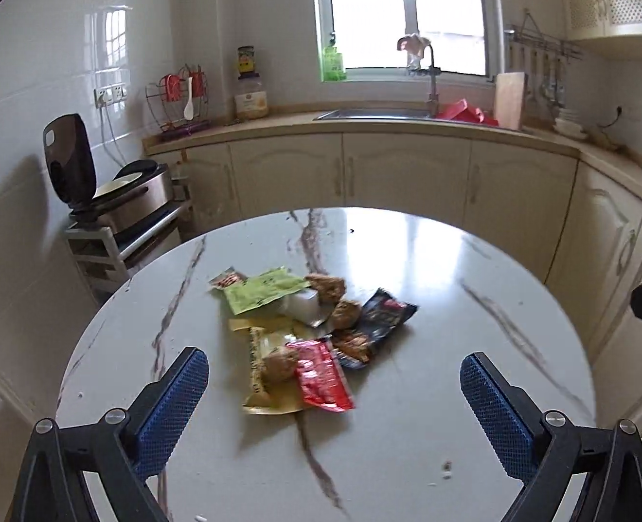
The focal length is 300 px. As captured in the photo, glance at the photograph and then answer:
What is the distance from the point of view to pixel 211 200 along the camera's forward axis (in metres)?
1.185

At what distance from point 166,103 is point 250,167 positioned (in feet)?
1.812

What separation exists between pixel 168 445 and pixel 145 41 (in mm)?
1504

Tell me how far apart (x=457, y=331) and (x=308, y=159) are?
2.955 feet

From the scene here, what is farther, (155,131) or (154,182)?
(155,131)

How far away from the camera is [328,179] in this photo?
1.046 m

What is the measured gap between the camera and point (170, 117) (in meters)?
1.131

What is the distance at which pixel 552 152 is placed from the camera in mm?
775

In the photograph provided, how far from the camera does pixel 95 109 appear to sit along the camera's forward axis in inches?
30.34

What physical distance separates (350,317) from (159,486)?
0.205 meters

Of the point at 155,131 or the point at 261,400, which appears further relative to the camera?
the point at 155,131

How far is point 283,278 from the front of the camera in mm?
309

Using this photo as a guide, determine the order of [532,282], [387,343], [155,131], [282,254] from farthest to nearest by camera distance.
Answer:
1. [155,131]
2. [282,254]
3. [532,282]
4. [387,343]

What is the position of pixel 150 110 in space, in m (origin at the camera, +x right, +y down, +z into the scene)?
(-0.755, -0.660, 1.060)

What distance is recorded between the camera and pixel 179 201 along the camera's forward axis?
0.996 metres

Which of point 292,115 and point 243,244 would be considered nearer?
point 243,244

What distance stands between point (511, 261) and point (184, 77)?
140.2 centimetres

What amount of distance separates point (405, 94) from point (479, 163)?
0.621 meters

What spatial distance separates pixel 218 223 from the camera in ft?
4.024

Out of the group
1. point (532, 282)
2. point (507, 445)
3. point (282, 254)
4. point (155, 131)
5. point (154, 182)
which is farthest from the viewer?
point (155, 131)

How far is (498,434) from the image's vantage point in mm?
67

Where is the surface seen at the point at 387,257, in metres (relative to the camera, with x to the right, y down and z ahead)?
(0.078, -0.004, 0.352)

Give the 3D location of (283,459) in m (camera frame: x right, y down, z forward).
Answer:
(-0.025, 0.125, 0.160)
